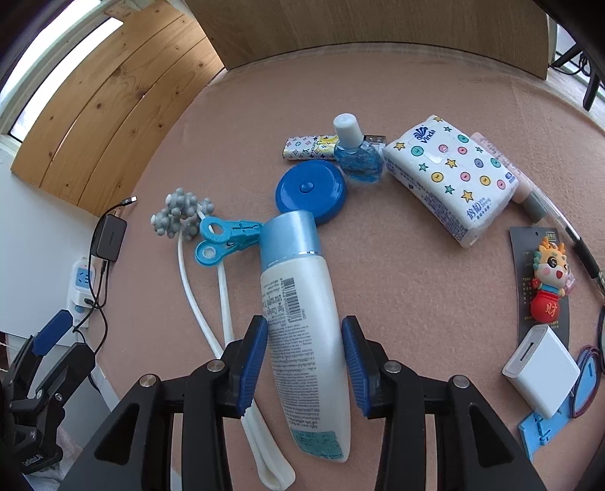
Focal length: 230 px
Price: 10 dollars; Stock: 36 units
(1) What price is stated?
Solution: The stated price is 10 dollars.
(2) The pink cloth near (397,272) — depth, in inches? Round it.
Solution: 5 inches
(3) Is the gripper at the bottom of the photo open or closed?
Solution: The gripper is open, with a gap between its two jaws.
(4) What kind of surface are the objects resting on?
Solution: The objects are resting on a surface with a plain, pinkish-brown covering.
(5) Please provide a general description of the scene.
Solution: Various small household items, including a white tube, a patterned tissue pack, a small clear blue bottle and a red figurine, are spread over a pinkish-brown surface. Black gripper jaws with blue pads reach in from the bottom edge. Wooden panels stand at the back, and a black adapter with cables is near a power outlet on the left.
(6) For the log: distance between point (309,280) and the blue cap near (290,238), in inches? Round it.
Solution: 1 inch
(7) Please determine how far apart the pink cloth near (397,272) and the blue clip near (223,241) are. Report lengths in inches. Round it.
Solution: 4 inches
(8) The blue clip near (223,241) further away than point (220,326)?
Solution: no
